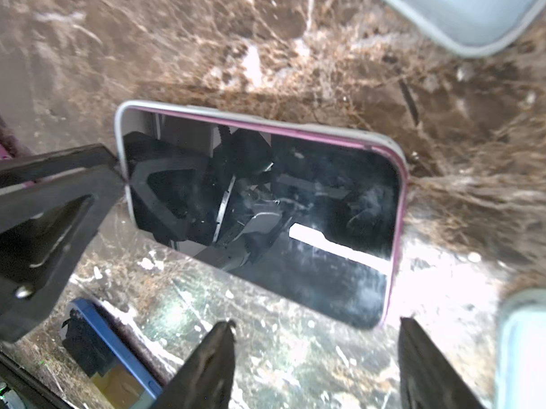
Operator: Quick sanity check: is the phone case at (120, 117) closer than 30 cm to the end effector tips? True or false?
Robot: true
